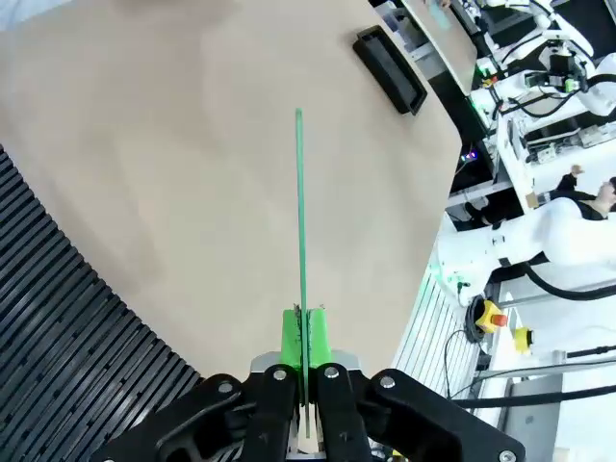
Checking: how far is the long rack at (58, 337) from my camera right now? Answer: 18.8cm
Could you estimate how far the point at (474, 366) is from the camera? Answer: 90.7cm
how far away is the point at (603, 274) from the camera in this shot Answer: 217.5cm
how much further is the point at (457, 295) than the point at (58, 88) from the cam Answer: 62.8cm
